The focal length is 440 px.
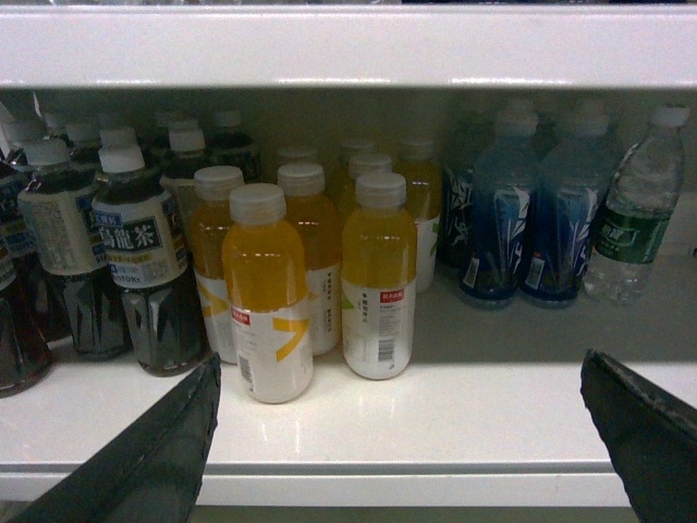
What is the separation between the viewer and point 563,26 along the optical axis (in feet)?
0.607

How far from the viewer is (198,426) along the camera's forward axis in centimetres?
8.5

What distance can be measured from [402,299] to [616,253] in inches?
10.82

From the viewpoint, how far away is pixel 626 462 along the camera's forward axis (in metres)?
0.085

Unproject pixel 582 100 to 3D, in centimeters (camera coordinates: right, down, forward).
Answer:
(22.4, -17.0, 43.3)

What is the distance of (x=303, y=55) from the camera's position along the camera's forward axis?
7.33 inches

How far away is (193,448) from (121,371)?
382 mm

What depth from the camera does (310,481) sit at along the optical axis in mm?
321

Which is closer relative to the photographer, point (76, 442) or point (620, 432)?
point (620, 432)

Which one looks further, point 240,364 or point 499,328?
point 499,328

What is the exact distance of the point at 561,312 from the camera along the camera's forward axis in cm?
50.2

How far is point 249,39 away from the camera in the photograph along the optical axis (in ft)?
0.606

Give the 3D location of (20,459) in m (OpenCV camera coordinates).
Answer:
(-0.254, 0.143, 0.331)

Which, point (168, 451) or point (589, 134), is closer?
point (168, 451)

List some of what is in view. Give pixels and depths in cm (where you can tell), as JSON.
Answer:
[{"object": "white shelf", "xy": [490, 404], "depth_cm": 37.7}, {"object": "blue-labelled bottles", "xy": [528, 223], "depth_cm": 47.7}, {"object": "water", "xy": [634, 223]}]

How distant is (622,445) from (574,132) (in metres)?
0.426

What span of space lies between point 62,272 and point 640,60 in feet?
1.396

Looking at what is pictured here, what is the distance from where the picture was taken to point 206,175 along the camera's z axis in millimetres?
341
